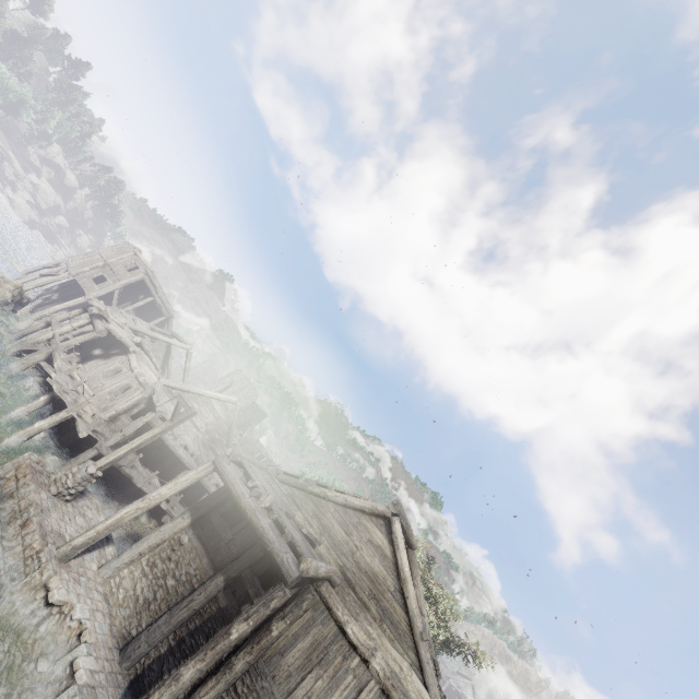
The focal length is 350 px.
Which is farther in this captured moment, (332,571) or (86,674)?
(332,571)

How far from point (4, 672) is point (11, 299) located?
24.8 meters

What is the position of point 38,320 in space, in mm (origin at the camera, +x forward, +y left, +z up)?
(30578, 27186, 2532)

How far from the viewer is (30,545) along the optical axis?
928cm

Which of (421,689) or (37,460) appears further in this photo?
(37,460)

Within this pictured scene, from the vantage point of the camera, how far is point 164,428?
1291 centimetres

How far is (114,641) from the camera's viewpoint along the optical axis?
9766 millimetres

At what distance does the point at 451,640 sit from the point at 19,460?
99.0 ft

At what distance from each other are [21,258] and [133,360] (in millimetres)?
34263

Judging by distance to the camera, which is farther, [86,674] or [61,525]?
[61,525]

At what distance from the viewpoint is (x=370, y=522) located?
11750 millimetres

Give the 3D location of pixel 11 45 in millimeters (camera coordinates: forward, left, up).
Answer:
(79500, 76891, 69190)

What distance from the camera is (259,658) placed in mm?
9531

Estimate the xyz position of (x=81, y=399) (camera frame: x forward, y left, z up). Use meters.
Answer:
(16.58, 12.72, -2.36)

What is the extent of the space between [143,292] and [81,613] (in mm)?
32472

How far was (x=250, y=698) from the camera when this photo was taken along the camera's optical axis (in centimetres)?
906

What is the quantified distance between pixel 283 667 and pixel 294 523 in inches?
139

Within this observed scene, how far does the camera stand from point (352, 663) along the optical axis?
9422mm

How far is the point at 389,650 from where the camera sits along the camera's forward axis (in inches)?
376

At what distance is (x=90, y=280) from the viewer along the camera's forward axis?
30.9 m

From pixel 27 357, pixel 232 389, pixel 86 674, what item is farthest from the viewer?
pixel 232 389

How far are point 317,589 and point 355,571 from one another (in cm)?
126

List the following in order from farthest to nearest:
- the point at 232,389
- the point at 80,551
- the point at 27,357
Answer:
the point at 232,389
the point at 27,357
the point at 80,551
